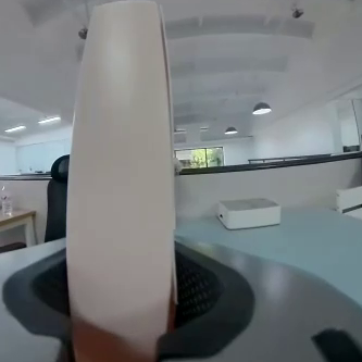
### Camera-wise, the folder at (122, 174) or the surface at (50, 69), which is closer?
the folder at (122, 174)

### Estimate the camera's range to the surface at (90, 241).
6.2 centimeters

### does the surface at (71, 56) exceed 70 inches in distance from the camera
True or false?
true

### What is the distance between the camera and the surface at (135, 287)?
6.7 centimeters

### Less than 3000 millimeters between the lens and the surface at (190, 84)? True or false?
false

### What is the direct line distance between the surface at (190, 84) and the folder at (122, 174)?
509.3 centimeters

